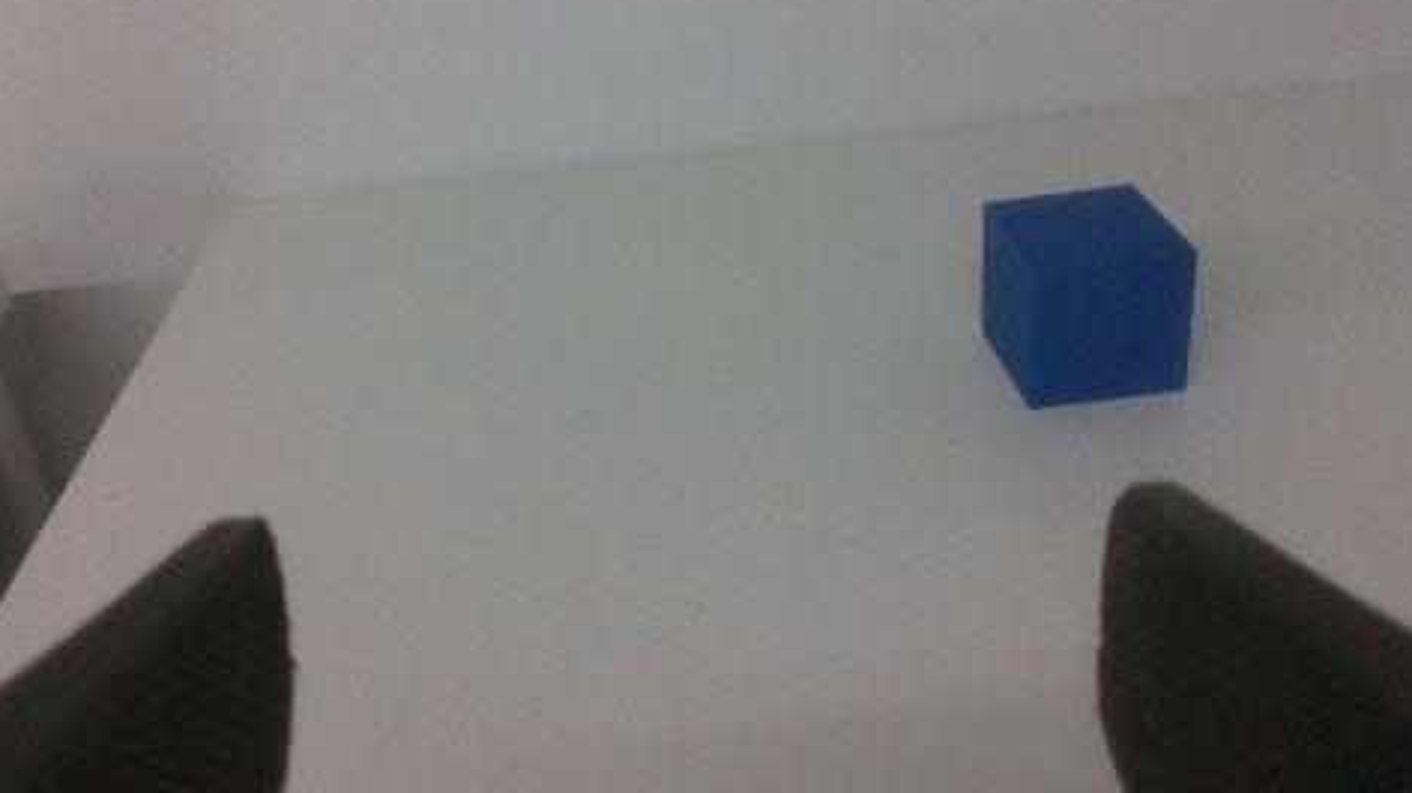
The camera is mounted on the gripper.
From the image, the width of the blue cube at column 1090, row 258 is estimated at 6.9 cm.
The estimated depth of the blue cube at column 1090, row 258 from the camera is 42.0 cm.
